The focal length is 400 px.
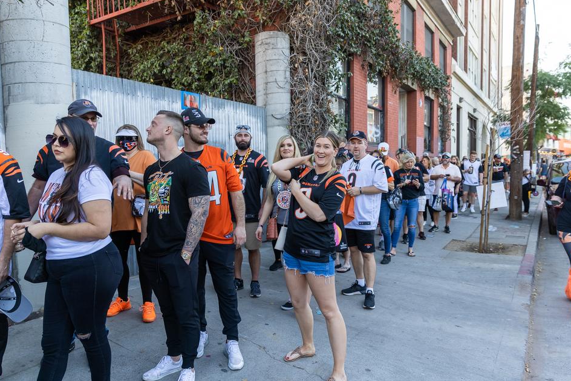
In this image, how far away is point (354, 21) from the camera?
9.73m

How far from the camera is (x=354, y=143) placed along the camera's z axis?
17.1 ft

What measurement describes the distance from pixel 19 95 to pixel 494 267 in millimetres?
6993

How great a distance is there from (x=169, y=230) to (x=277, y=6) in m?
6.96

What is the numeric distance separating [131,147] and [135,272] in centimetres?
225

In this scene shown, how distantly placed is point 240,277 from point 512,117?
28.8 feet

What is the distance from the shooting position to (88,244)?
2350 millimetres

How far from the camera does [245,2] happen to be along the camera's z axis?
840cm

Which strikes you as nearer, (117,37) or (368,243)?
(368,243)

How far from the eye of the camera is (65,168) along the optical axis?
96.1 inches

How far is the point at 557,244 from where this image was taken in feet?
29.1

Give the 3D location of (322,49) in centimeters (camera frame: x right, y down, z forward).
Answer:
(80, -306, 871)

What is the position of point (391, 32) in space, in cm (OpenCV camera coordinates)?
(299, -447, 1141)

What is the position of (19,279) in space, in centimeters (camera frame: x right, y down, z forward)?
(-286, 95, 432)

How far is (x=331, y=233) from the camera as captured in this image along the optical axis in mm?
3035

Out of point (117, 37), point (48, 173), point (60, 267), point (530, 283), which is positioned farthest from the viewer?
point (117, 37)

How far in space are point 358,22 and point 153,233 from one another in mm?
9041

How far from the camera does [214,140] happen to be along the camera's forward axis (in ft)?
22.7

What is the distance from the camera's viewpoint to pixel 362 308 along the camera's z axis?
15.2 ft

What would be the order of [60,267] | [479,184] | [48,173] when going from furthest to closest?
[479,184], [48,173], [60,267]

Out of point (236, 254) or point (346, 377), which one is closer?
point (346, 377)

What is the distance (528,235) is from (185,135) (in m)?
8.81

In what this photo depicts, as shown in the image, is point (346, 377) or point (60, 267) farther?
point (346, 377)
